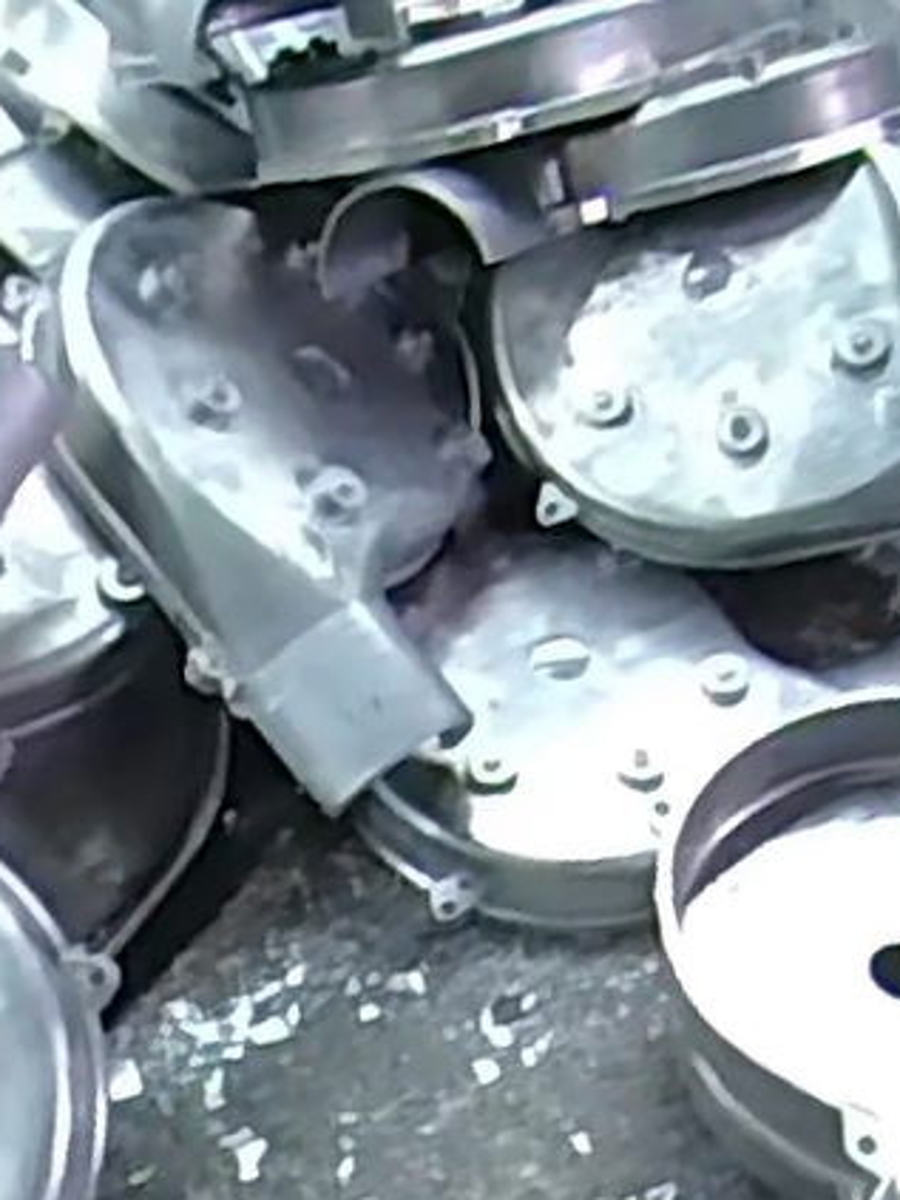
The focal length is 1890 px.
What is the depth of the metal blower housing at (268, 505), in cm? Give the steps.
Endpoints: (105, 211), (462, 735)
Actual size ≈ 18.9 cm
Apparent size = √((462 − 105)² + (735 − 211)²) = 634 px
Distance from the camera = focal length × actual size / apparent size = 1890 × 18.9 / 634 = 56.3 cm
